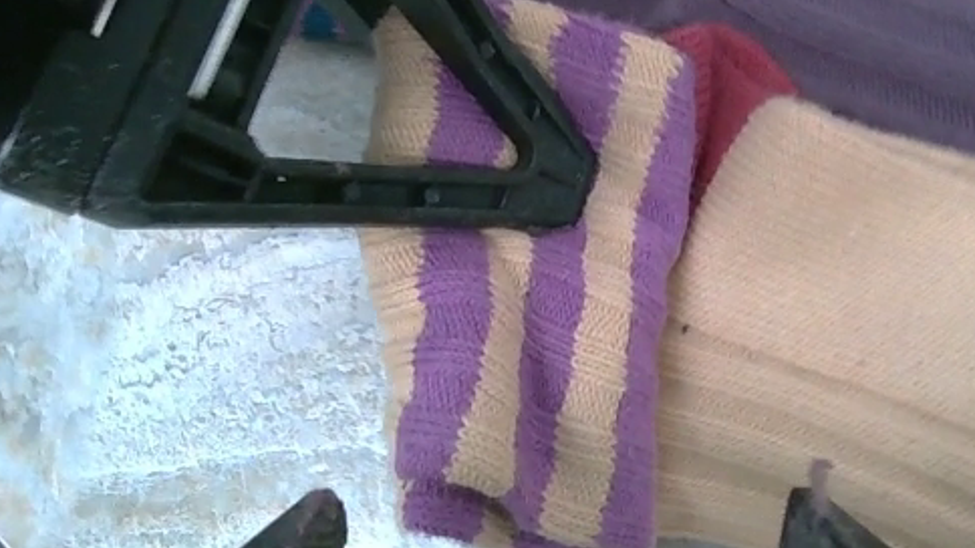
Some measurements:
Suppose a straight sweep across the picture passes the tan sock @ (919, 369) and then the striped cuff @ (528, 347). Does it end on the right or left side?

Left

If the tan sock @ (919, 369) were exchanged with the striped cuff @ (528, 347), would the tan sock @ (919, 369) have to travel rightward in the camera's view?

No

